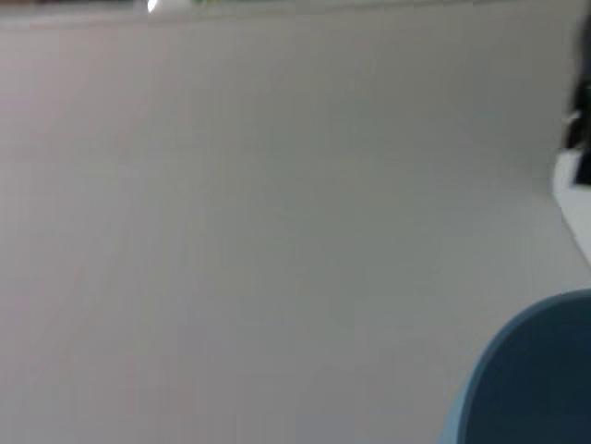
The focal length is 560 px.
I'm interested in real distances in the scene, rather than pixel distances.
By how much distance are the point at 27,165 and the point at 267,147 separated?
0.31 metres

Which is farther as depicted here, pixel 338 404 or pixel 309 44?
pixel 309 44

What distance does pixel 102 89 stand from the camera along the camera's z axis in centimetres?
82.9

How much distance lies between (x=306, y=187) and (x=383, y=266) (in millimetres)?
153

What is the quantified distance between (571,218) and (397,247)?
0.688 feet

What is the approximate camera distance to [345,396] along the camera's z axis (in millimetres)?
504

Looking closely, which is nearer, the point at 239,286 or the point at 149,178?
the point at 239,286

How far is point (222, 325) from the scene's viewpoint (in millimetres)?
556

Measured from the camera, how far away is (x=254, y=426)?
481mm

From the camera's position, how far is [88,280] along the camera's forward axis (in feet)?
1.94

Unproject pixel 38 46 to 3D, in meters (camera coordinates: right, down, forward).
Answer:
(-0.365, -0.259, 0.828)

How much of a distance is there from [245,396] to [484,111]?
0.54 metres

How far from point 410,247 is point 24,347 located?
41.0 centimetres

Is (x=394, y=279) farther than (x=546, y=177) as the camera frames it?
No

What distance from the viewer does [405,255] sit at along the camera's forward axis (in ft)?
2.06

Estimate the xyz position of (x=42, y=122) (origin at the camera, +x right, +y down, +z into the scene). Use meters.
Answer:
(-0.348, -0.144, 0.802)

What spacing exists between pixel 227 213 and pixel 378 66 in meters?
0.35

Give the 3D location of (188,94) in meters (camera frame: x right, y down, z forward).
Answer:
(-0.147, -0.190, 0.828)

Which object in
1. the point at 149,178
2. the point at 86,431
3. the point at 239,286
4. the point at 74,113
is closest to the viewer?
the point at 86,431

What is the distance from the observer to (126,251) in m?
0.62

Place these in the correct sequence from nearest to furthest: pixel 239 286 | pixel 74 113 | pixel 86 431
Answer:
pixel 86 431 → pixel 239 286 → pixel 74 113

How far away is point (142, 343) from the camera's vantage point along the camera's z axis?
539 millimetres

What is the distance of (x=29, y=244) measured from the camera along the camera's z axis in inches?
24.70
